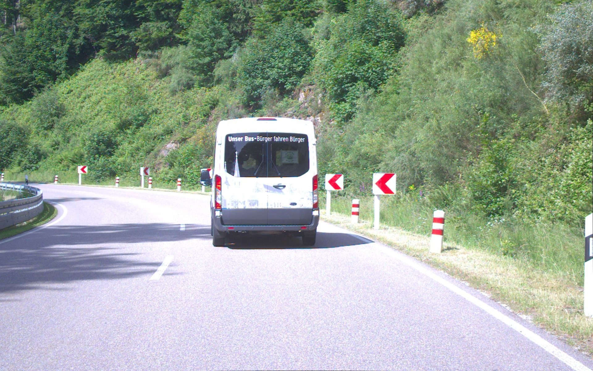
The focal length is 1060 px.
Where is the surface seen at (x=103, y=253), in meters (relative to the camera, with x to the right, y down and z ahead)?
(-3.47, 1.29, 19.23)

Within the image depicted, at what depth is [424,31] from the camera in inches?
2492

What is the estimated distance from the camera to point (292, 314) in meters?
11.1

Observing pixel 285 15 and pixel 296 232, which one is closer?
pixel 296 232

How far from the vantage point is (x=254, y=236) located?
791 inches

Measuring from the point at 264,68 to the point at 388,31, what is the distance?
465 inches

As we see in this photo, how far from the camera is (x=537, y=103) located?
30799 mm

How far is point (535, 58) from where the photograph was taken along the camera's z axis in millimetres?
31298

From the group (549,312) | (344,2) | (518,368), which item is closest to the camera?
(518,368)

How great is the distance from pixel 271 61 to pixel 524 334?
62.5m

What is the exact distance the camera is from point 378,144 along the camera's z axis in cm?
4289

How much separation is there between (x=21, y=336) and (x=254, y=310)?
8.74ft

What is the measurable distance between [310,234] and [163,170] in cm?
5767

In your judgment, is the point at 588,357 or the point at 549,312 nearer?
the point at 588,357

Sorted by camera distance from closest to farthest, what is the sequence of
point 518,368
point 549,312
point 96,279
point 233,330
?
point 518,368
point 233,330
point 549,312
point 96,279

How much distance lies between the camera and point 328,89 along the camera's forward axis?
66.3 m

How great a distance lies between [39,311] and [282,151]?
8.46m

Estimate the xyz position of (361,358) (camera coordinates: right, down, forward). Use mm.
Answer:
(543, 1417, 8562)

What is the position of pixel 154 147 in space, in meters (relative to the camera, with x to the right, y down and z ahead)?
(-10.52, -2.60, 79.48)

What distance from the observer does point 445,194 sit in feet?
97.7

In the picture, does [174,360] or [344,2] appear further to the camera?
[344,2]

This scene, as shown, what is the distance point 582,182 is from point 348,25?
42858 mm

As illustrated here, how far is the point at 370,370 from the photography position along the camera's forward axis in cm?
804
